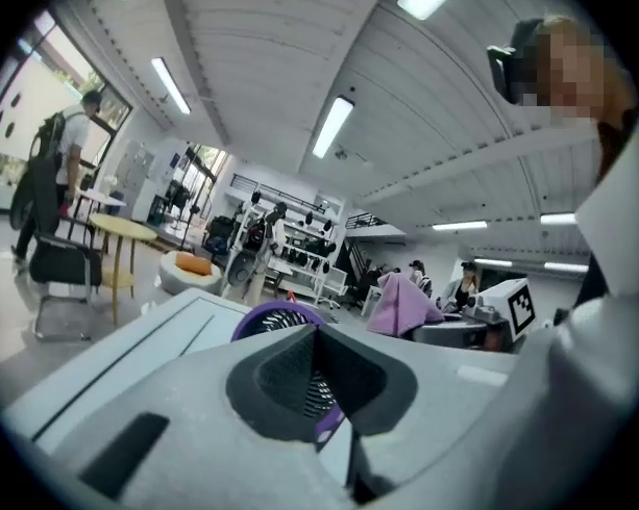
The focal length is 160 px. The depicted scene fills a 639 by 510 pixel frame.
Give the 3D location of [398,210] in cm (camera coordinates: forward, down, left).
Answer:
(400.2, -121.3, -220.4)

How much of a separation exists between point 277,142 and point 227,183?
14.195 feet

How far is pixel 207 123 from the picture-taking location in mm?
2337

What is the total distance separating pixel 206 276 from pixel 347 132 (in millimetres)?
3029

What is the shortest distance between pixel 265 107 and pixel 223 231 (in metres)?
2.65

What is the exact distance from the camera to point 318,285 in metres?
3.74

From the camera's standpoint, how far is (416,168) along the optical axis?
221.5 centimetres

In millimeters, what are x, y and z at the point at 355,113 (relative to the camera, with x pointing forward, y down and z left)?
(1630, -1890, -503)

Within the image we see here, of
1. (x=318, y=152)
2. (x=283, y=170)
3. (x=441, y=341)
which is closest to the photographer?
(x=441, y=341)

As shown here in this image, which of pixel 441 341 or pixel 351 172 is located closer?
pixel 441 341

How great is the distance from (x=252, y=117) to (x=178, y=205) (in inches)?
174.94

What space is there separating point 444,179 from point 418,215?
176.4 cm

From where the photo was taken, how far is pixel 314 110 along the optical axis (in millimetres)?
1593

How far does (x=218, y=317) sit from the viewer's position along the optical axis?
373mm

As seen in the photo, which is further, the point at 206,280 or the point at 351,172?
the point at 351,172

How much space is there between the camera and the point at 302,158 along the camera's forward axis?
2.99 metres

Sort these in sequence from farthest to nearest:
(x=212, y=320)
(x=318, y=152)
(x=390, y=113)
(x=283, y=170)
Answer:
(x=283, y=170)
(x=318, y=152)
(x=390, y=113)
(x=212, y=320)

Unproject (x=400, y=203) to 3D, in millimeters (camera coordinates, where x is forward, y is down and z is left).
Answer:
(3571, -1276, -2043)

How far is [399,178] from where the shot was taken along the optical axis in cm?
269.5

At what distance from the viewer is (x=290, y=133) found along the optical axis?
2.39 metres

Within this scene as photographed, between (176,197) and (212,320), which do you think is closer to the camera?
(212,320)

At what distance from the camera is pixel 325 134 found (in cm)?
176.4

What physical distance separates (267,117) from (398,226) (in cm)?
439.6
